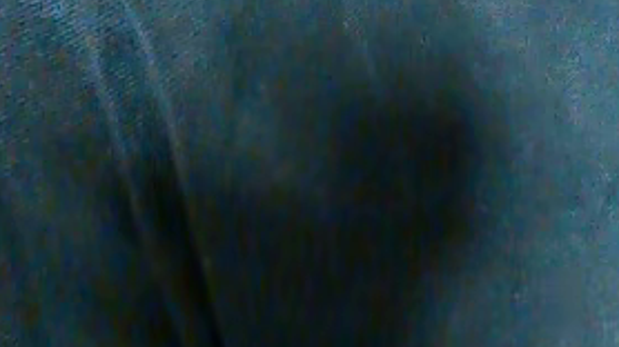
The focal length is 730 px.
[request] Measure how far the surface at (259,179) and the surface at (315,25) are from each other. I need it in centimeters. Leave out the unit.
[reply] 2.1
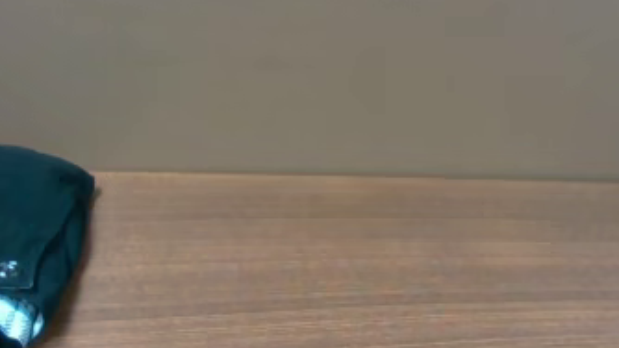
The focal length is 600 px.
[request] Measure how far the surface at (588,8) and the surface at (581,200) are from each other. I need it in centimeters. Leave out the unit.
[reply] 19.5
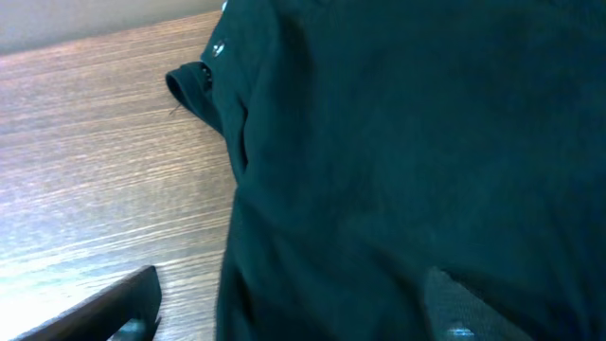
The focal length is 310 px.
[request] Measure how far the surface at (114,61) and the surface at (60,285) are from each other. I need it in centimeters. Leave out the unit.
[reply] 19.6
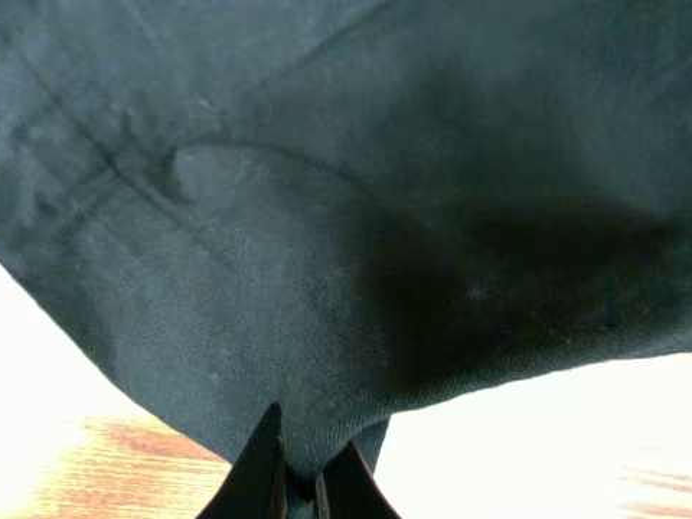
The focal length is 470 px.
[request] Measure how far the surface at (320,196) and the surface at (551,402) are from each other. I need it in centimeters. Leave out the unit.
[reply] 15.7
